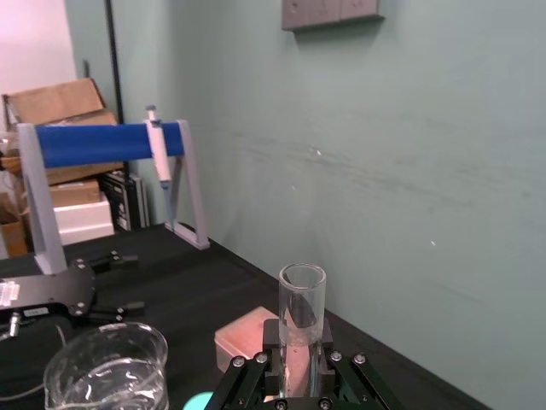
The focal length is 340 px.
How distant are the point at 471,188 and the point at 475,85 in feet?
0.588

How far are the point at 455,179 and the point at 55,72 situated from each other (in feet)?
8.596

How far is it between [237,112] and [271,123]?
6.58 inches

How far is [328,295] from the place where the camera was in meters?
0.947

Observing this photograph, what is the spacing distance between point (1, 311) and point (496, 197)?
72.7 centimetres

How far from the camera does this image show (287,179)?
96.6cm

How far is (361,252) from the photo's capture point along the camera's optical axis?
827 mm

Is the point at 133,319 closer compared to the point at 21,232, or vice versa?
the point at 133,319

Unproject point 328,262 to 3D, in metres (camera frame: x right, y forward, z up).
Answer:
(0.141, 0.919, -0.143)

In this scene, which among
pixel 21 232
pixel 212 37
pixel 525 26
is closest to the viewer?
pixel 525 26

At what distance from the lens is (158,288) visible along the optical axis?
1.974ft

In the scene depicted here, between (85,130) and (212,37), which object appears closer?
(85,130)

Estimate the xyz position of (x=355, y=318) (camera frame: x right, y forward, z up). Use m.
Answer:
(0.209, 0.888, -0.285)

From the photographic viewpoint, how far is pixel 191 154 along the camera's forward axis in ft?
2.377

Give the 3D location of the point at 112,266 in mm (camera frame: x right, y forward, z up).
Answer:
(-216, 439, -74)

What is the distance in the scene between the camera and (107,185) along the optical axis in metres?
1.802

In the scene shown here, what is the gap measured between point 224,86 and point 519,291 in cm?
95.7

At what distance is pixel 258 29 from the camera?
36.46 inches

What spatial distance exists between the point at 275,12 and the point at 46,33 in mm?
2100

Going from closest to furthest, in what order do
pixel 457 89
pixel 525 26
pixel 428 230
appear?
pixel 525 26
pixel 457 89
pixel 428 230

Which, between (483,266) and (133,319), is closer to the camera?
(133,319)

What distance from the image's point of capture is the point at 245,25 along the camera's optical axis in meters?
0.963

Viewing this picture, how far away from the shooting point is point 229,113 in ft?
3.616
